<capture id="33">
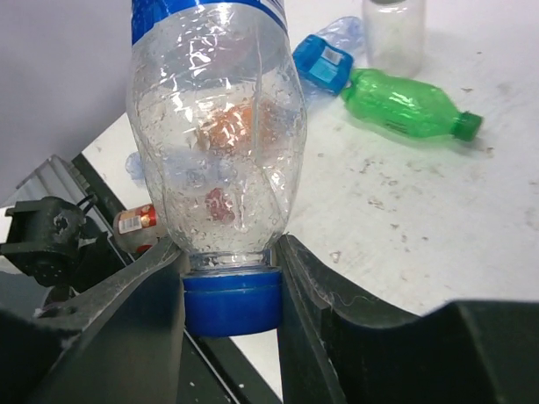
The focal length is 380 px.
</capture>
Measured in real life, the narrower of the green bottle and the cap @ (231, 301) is the cap.
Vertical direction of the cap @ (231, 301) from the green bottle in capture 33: down
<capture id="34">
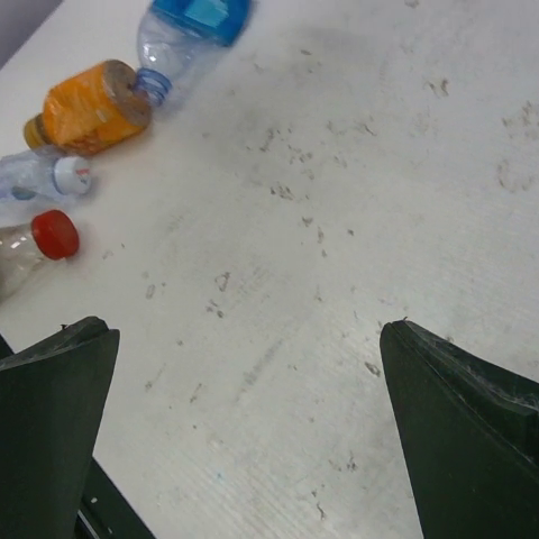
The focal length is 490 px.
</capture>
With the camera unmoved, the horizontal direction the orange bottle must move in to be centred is right.
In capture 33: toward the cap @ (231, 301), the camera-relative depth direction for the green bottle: closer
